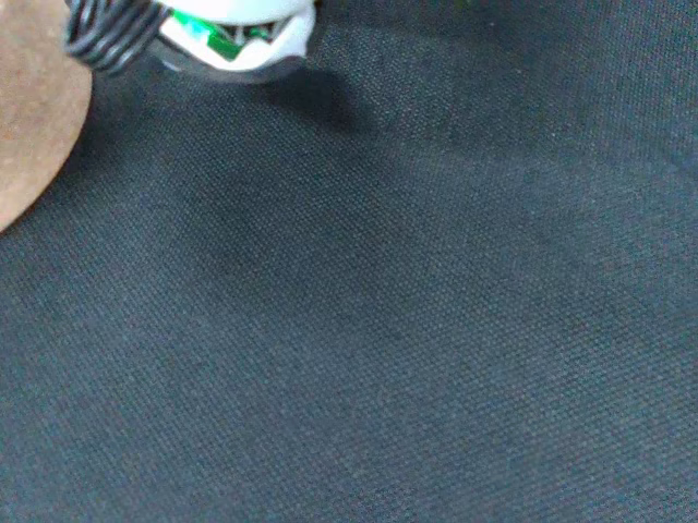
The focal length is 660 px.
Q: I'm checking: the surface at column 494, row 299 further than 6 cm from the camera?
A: Yes
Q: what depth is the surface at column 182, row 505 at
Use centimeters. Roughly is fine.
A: Approx. 9 cm
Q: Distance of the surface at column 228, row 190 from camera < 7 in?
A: Yes
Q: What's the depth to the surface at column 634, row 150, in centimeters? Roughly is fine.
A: Approx. 12 cm
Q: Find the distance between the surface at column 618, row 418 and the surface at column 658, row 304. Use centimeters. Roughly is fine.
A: Approx. 2 cm
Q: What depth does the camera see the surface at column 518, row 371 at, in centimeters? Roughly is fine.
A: Approx. 10 cm
